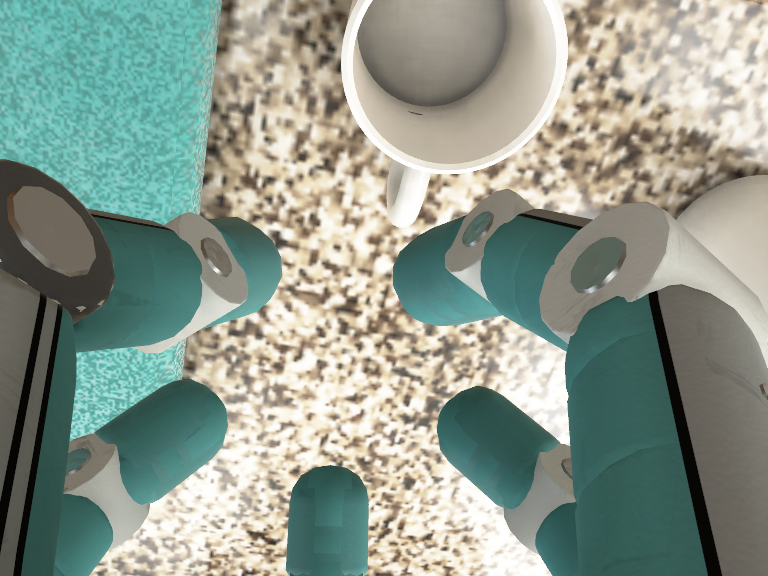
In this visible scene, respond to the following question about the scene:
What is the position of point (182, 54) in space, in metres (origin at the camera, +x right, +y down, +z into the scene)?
(-0.081, -0.094, 0.273)

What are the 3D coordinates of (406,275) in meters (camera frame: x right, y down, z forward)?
(0.004, -0.002, 0.121)

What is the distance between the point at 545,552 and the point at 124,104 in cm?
24.1

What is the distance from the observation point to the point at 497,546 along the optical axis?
0.48 metres

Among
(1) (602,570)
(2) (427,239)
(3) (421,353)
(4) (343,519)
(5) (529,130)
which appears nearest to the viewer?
(1) (602,570)

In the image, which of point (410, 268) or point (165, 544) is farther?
point (165, 544)

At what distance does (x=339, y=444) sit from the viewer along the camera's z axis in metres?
0.43

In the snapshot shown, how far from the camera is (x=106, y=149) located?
11.35 inches

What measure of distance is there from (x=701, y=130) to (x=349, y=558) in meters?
0.29

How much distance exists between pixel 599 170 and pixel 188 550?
14.60 inches

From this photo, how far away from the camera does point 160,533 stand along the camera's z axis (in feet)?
1.52

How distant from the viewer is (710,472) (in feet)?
0.17

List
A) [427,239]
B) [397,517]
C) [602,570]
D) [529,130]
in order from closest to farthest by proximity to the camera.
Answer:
[602,570], [427,239], [529,130], [397,517]

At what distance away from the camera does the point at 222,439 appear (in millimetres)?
140

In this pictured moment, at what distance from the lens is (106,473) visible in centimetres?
12.3

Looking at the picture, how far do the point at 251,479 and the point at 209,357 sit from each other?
99mm

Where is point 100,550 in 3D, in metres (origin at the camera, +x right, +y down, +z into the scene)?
(-0.050, 0.047, 0.120)

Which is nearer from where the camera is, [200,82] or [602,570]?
[602,570]

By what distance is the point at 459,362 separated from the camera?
0.41m

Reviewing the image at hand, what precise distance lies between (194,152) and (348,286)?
0.381 ft

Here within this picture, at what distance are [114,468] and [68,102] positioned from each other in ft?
0.67

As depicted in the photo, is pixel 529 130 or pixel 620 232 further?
pixel 529 130

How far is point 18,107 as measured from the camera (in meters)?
0.28
